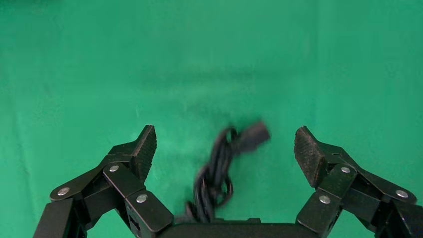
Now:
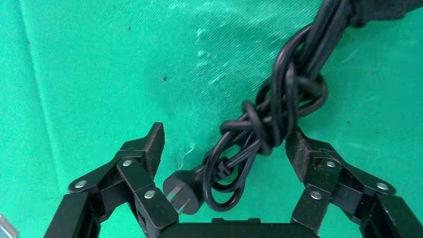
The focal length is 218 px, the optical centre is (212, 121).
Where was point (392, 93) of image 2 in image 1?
[280, 195]
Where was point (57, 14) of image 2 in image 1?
[67, 163]
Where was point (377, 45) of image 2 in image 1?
[264, 171]
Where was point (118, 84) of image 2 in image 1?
hidden
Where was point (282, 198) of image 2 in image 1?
out of view
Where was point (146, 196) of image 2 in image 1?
on the gripper
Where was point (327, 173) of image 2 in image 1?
on the gripper
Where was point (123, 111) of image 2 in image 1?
[113, 222]
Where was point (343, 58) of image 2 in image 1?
[248, 178]
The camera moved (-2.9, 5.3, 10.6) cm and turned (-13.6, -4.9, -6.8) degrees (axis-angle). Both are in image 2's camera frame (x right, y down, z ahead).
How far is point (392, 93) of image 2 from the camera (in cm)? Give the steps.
Match in image 1: (280, 195)
Lens distortion: small
Without the rotation = (280, 195) rotated by (13.6, 4.9, 6.8) degrees = (291, 150)
Disparity in x = 291 - 392 = -101 px
Pixels from centre = 291 - 212 = 79 px
Depth = (focal length × move right - pixels from centre × move ahead) / disparity = (218 × (-2.9) - 79 × 10.6) / (-101) = (-632.2 - 837.4) / (-101) = -1469.6 / (-101) = 14.6 cm
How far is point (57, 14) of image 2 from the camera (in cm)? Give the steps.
Match in image 1: (67, 163)
Lens distortion: small
Without the rotation = (67, 163) rotated by (13.6, 4.9, 6.8) degrees = (93, 95)
Disparity in y = 95 - 14 = 81 px
Pixels from centre = 95 - 121 = -26 px
Depth = (focal length × move down - pixels from centre × move ahead) / disparity = (218 × 5.3 - (-26) × 10.6) / 81 = (1155.4 - (-275.6)) / 81 = 1431 / 81 = 17.7 cm
